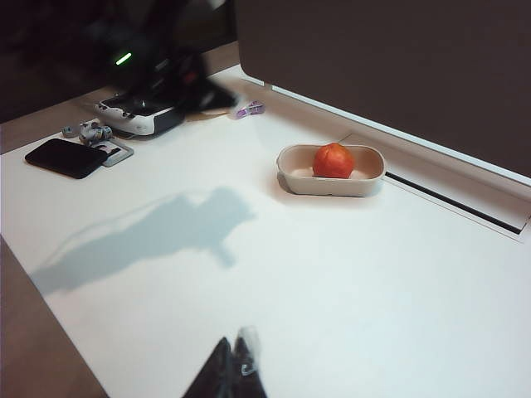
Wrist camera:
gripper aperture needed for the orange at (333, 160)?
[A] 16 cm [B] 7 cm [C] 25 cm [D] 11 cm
B
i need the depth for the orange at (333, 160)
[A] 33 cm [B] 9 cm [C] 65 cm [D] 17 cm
C
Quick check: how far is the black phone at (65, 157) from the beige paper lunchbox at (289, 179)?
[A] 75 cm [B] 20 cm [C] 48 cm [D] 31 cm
C
